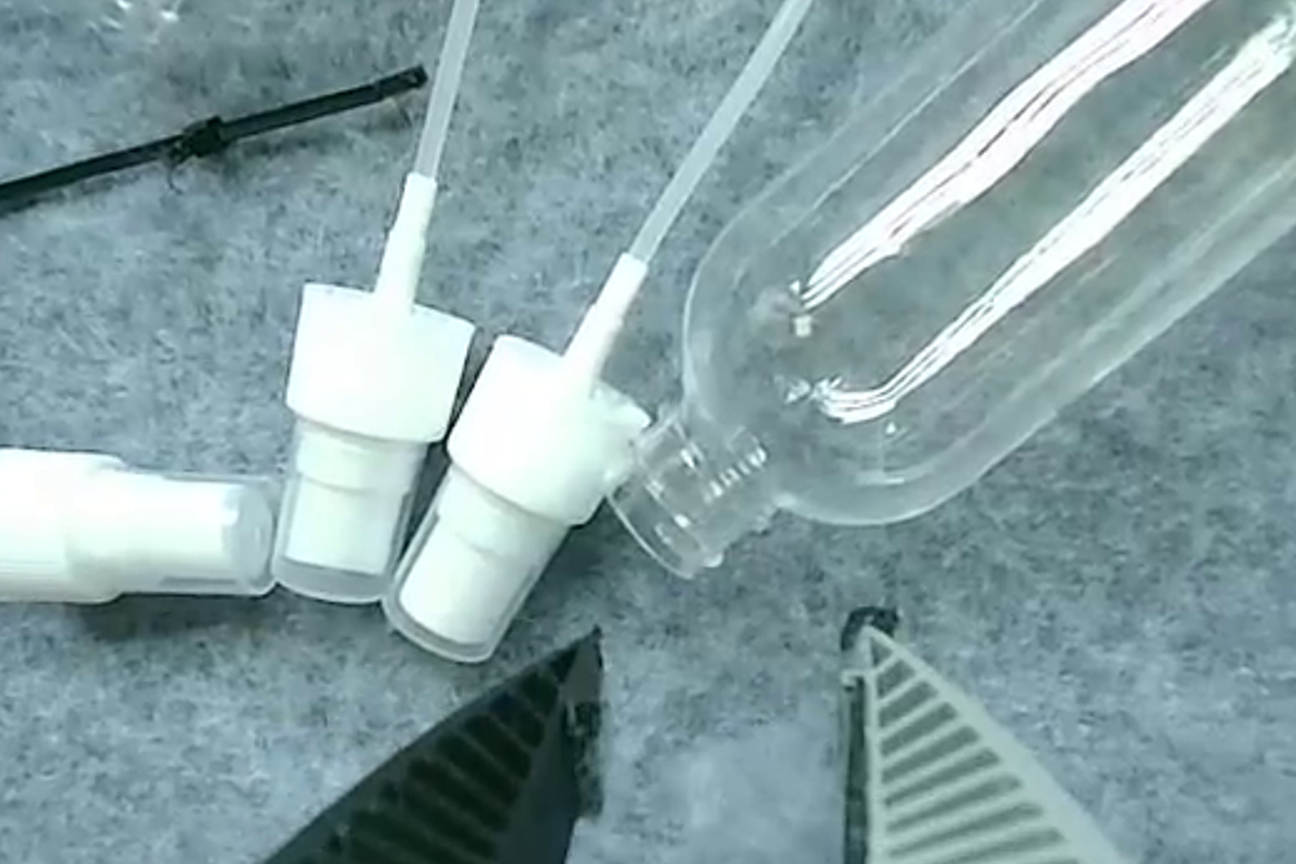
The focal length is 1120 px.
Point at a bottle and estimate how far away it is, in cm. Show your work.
Position in the image: (1147, 101)
Edge pixels: (909, 71), (1135, 351)
Span in pixels = √((1135 − 909)² + (351 − 71)²) = 360 px
True span ≈ 4.6 cm
Distance = focal length × true span ÷ span in pixels = 1120 × 4.6 ÷ 360 = 14.3 cm
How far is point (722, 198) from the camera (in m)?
0.152
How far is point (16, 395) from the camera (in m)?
0.176
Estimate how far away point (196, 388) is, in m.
0.170
